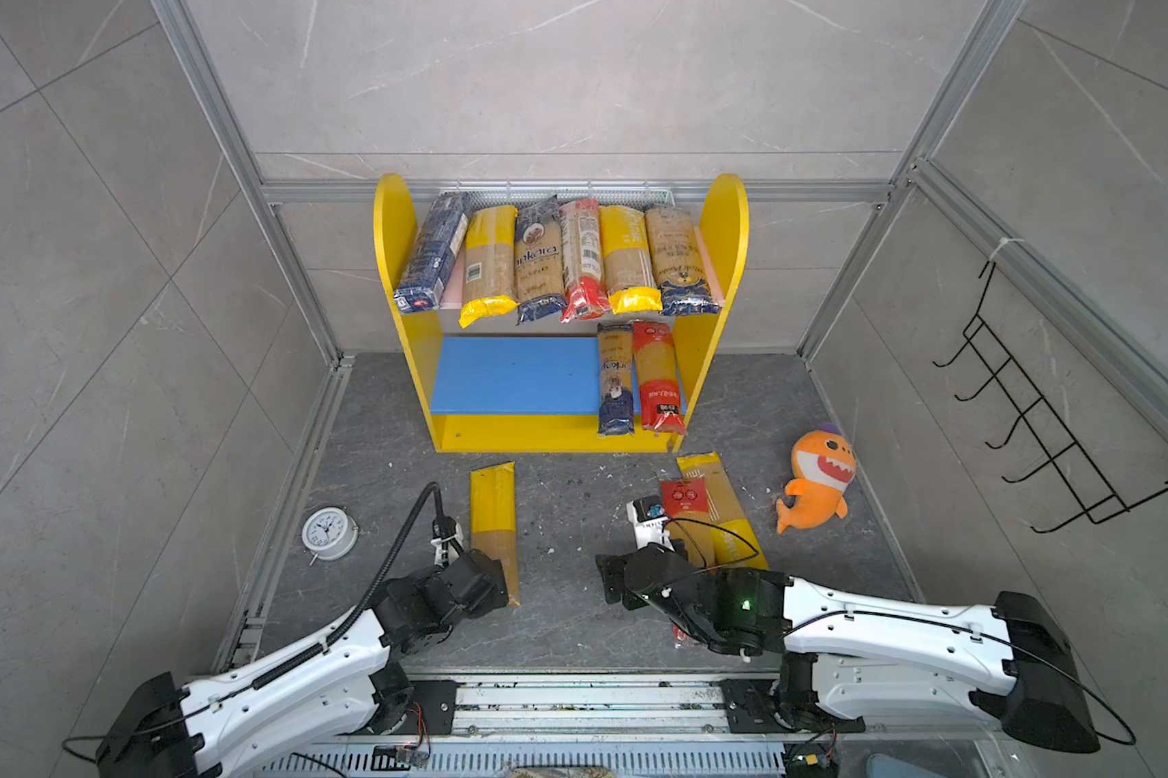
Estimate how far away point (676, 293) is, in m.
0.70
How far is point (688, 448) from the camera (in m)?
1.06
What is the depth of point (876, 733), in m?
0.73
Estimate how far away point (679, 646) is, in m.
0.81
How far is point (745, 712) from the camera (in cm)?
74.3
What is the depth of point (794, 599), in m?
0.52
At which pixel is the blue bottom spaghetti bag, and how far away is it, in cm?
(684, 280), 71.1 cm
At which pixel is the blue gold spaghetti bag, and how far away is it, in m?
(617, 417), 0.881 m
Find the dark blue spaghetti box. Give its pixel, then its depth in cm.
(436, 240), 75.4 cm
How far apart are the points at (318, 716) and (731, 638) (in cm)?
47.3
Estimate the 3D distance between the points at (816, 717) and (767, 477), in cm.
46.1
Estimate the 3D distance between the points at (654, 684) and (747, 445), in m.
0.52
